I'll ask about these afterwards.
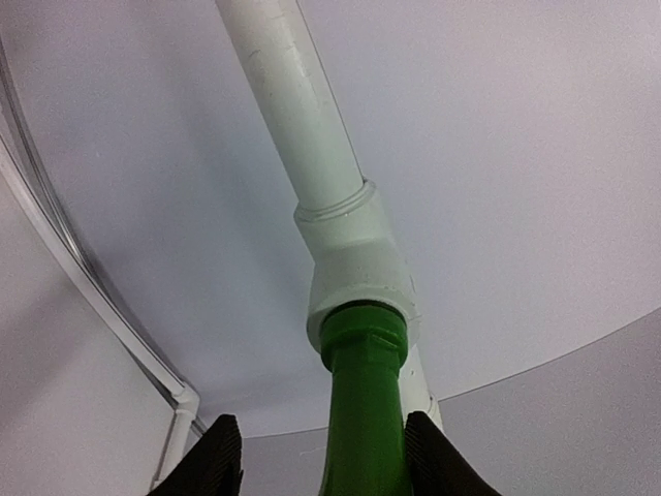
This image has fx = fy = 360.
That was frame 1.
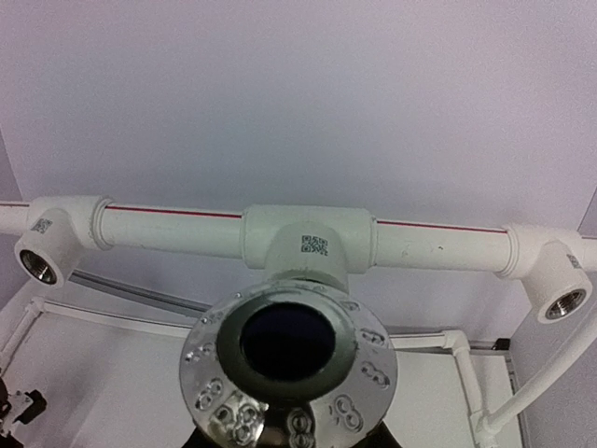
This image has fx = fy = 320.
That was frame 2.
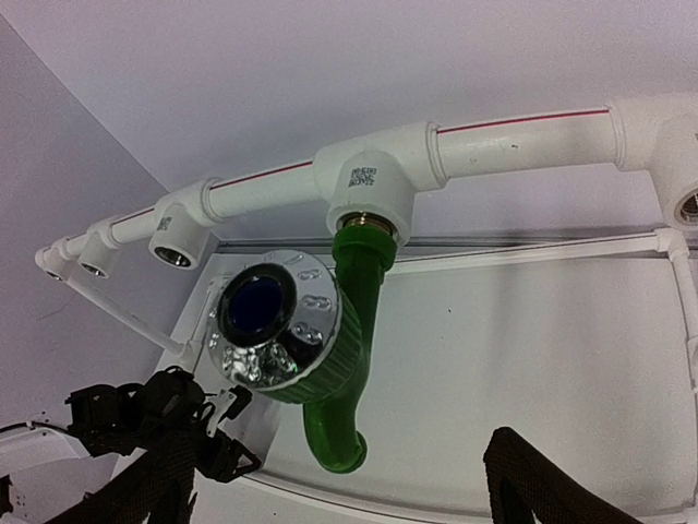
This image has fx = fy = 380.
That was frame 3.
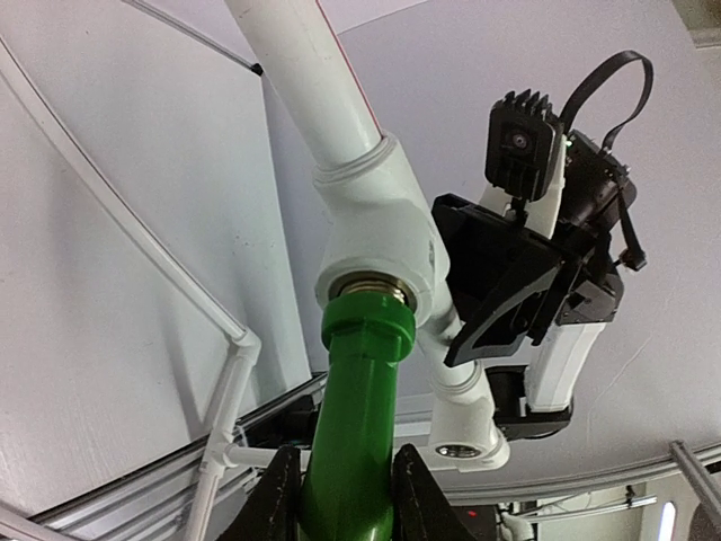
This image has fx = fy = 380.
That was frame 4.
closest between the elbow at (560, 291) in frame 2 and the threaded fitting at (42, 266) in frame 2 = the elbow
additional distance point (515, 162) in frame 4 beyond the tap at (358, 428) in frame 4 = 0.09 m
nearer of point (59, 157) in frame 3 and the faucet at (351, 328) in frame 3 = the faucet at (351, 328) in frame 3
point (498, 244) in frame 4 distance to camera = 0.21 m
